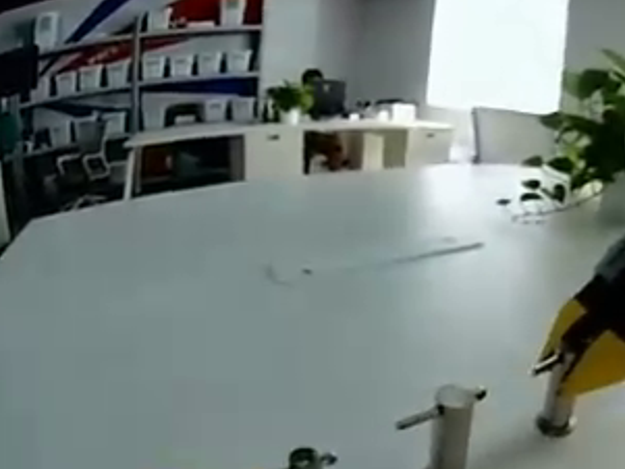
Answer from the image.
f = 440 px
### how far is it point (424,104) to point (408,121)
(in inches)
around 31.7 in

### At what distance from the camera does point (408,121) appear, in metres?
around 3.897 m

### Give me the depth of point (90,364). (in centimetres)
around 34.9 cm

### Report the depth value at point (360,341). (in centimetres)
around 36.9 cm

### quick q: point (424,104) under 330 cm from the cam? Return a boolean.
false

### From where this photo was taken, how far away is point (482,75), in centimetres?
around 364.3 cm

